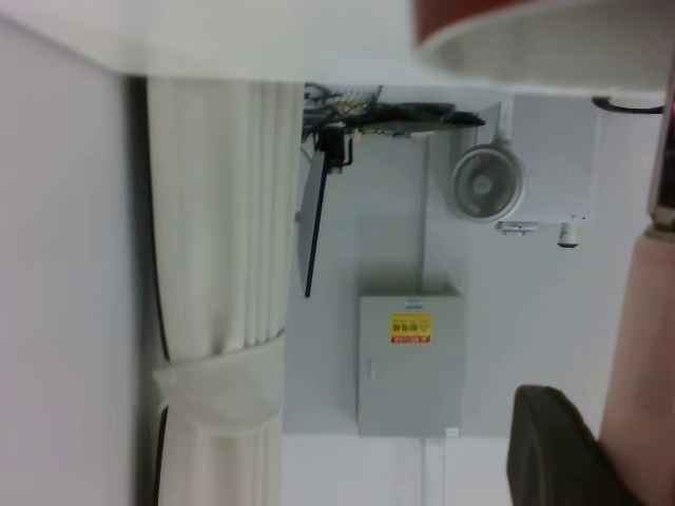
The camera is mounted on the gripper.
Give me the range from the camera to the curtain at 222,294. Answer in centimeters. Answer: ~76.3 centimeters
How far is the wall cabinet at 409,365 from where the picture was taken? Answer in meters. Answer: ~3.207 meters
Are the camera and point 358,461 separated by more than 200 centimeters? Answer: yes
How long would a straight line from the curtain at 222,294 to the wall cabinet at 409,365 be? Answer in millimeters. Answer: ~2545 millimeters
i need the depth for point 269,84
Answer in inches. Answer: ~29.8 inches
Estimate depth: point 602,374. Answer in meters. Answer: ~3.230 meters
